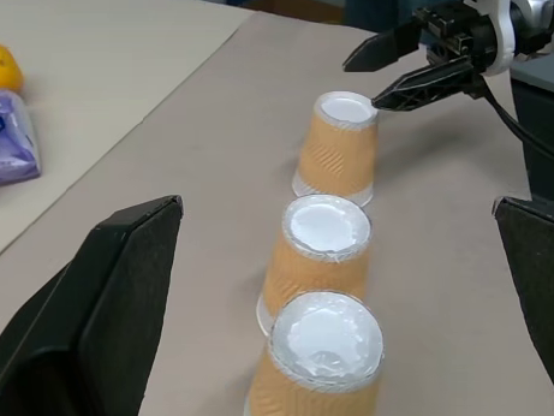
- Of the surface at (293, 268) and the surface at (418, 164), is the latter farther from the camera? Answer yes or no.
- yes
- Say the depth of the surface at (167, 223). (Unit: millimetres)
- about 95 millimeters
- How much distance lies between the surface at (359, 135) and the surface at (293, 268), point to point? (Unit: millimetres)
- about 145 millimeters
- Could you tell me how far apart the surface at (315, 119) and the surface at (418, 164) really are? (Unit: millimetres)
- about 142 millimeters
